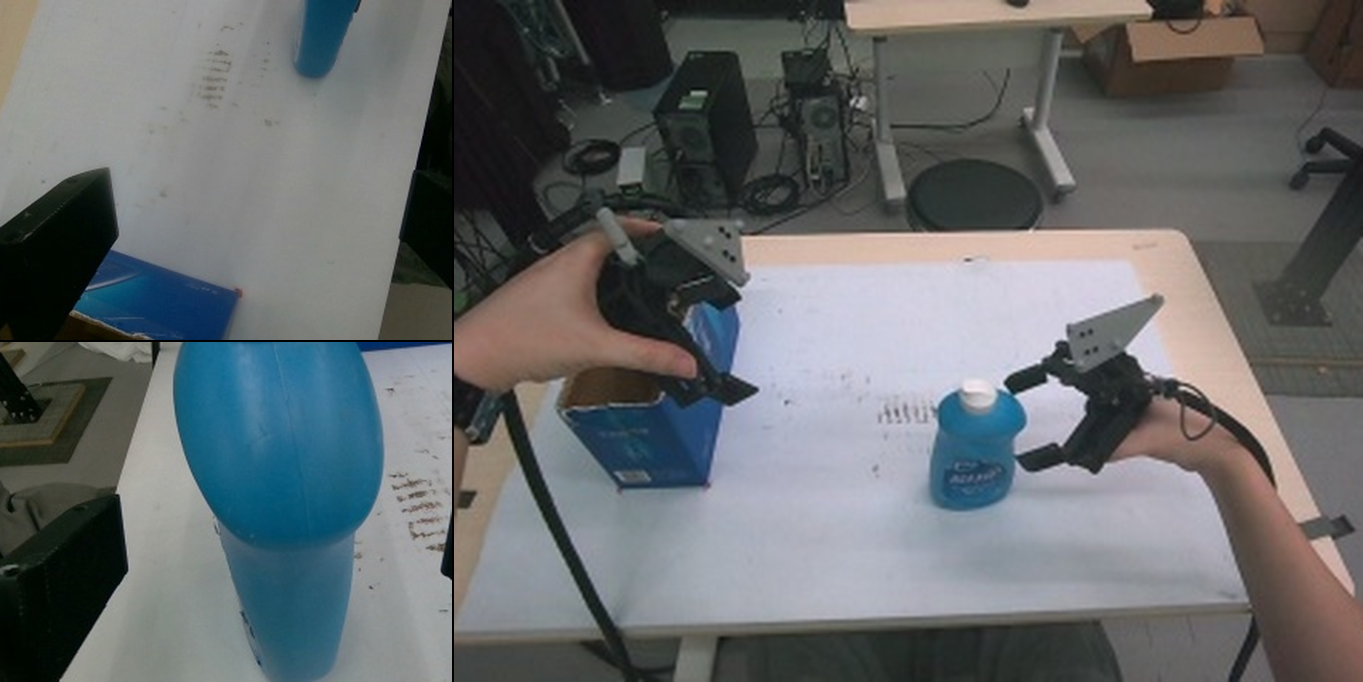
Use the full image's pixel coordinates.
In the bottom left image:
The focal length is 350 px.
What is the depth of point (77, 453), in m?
1.386
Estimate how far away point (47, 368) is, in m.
1.886
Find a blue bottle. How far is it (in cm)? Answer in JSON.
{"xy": [279, 481], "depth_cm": 7.4}
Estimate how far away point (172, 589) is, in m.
0.229
